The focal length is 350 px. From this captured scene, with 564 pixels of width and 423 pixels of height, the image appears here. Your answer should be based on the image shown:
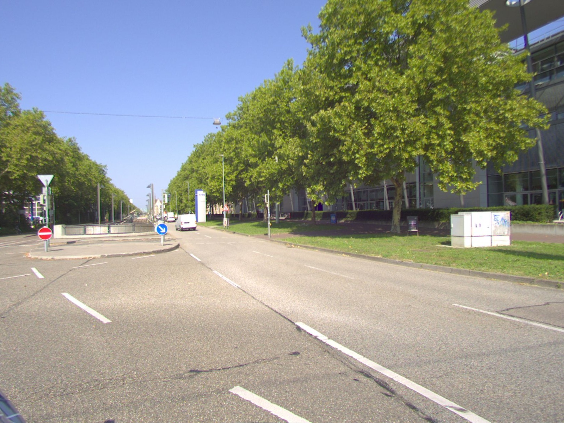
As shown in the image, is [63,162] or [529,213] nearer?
[529,213]

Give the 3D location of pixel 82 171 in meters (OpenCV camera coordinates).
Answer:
(-40.77, -7.85, 69.78)

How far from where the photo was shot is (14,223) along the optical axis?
155ft

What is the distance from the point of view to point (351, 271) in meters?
10.8

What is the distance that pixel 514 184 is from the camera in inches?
1730

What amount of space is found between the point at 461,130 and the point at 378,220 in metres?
19.0

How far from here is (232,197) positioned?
1932 inches

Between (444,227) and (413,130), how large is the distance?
48.4ft

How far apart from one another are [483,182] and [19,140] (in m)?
43.3

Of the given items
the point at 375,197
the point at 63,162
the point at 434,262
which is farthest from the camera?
the point at 375,197

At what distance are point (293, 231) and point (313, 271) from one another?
71.6ft

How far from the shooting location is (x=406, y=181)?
65.7 ft

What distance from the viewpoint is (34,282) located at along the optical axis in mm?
9048

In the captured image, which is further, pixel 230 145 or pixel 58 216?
pixel 58 216

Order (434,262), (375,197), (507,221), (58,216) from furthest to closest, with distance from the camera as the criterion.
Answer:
(58,216) > (375,197) > (507,221) > (434,262)

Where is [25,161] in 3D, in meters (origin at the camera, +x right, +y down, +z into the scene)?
(-27.09, -5.10, 35.71)

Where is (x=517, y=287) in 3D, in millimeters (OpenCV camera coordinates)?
(5393, 1691, 8396)

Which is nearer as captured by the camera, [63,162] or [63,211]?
[63,162]

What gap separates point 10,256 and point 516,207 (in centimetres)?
3073

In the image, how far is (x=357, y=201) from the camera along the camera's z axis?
63.4 meters

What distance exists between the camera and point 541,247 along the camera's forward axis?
1527 cm

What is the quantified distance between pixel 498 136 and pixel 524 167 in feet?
71.9

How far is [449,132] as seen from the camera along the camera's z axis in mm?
17142
